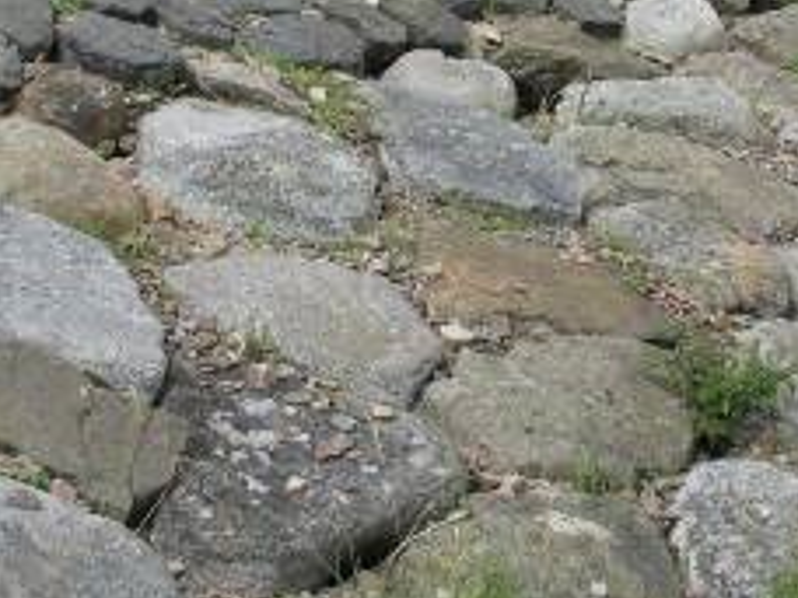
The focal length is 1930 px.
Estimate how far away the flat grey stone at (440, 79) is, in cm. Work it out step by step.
Edges: (383, 71), (517, 99)
True span ~ 37.9 cm
Span in pixels = sqrt((517 - 383)**2 + (99 - 71)**2) = 137 px
Depth = focal length * true span / span in pixels = 1930 * 37.9 / 137 = 533.9 cm
